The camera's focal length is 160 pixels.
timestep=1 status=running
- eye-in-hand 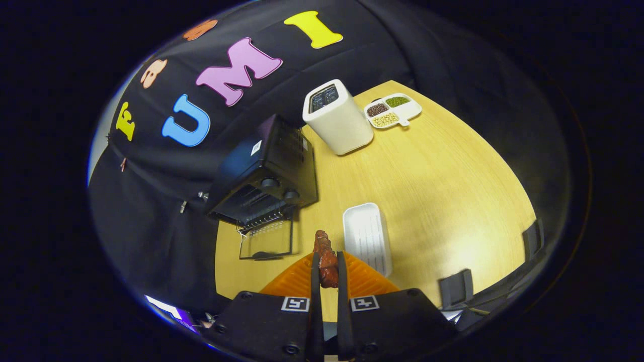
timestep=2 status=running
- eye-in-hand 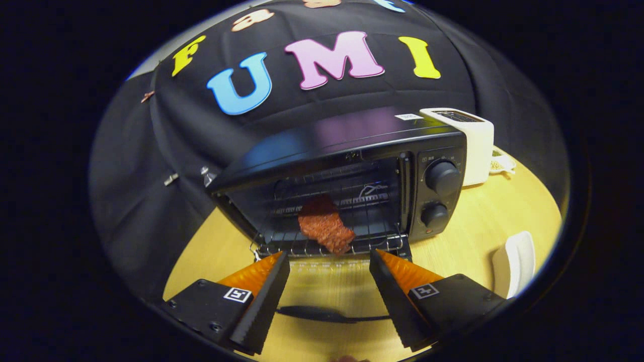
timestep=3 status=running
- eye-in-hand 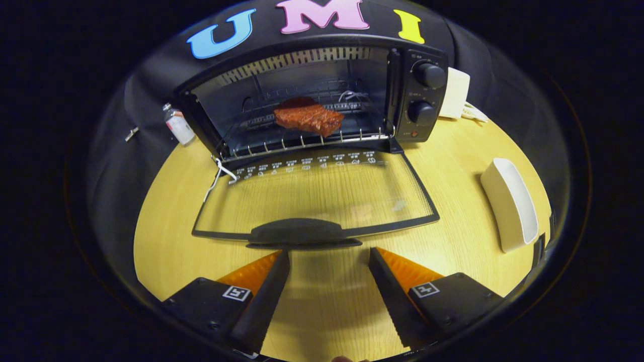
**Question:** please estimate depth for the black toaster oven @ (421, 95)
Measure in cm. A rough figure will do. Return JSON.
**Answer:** {"estimate_cm": 14}

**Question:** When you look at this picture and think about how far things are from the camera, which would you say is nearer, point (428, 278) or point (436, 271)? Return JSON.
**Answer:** {"estimate": "point (428, 278)"}

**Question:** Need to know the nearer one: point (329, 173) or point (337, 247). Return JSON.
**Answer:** {"estimate": "point (337, 247)"}

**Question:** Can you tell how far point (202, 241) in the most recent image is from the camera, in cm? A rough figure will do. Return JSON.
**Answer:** {"estimate_cm": 18}

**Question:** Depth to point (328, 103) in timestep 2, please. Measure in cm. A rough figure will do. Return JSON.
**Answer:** {"estimate_cm": 59}

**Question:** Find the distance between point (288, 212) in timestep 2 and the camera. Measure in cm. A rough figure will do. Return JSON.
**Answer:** {"estimate_cm": 32}

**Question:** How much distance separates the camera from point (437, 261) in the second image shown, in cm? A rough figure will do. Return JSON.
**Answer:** {"estimate_cm": 18}

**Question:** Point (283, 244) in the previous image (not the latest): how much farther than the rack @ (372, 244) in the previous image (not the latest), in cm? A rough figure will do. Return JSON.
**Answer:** {"estimate_cm": 5}

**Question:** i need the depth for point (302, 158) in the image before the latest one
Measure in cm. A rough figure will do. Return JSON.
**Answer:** {"estimate_cm": 15}

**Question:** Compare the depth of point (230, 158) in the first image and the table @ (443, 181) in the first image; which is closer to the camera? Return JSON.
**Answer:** {"estimate": "table @ (443, 181) in the first image"}

